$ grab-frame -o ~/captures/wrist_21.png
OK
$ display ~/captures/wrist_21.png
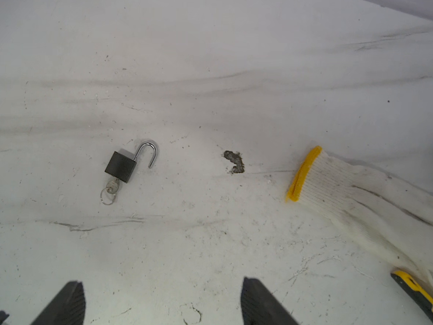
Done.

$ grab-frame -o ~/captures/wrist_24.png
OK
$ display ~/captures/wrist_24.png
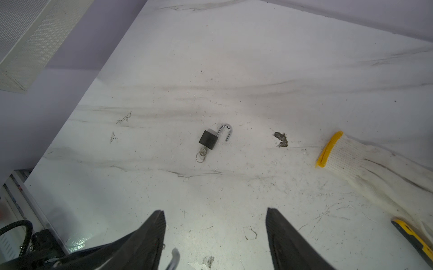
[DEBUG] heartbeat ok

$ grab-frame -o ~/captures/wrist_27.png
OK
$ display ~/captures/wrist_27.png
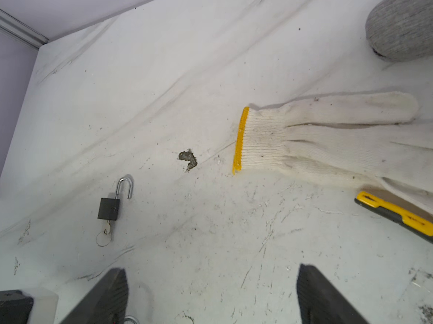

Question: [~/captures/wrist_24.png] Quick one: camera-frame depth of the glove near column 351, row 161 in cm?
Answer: Roughly 24.9 cm from the viewpoint.

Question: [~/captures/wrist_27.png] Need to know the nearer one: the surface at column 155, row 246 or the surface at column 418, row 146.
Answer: The surface at column 418, row 146 is nearer.

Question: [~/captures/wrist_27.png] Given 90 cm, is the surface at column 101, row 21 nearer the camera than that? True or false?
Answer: true

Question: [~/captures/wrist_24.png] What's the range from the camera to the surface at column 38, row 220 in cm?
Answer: The depth is 37.7 cm.

